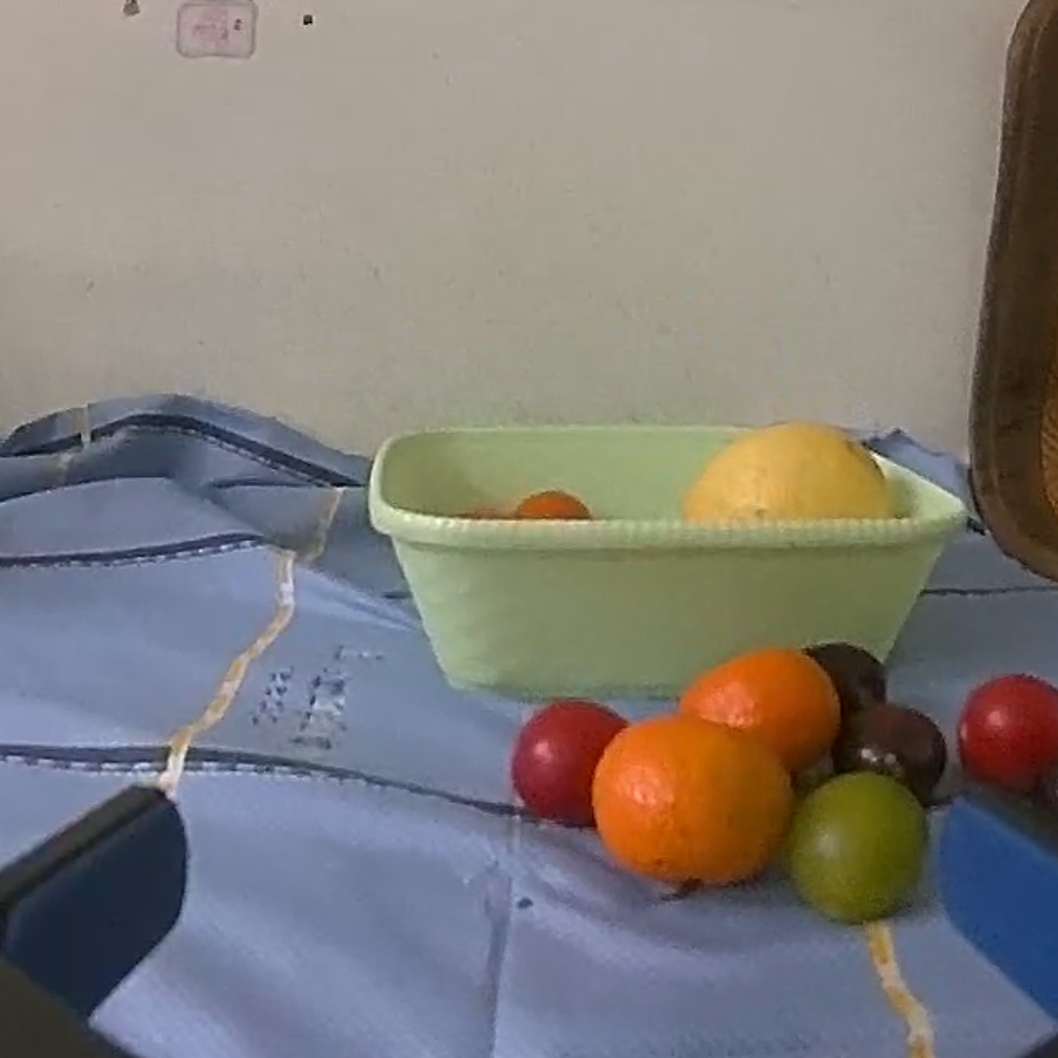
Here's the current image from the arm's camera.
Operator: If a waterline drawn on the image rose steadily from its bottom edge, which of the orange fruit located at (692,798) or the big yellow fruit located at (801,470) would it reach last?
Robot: the big yellow fruit
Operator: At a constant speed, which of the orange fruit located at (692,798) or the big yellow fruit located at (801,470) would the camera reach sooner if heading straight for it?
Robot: the orange fruit
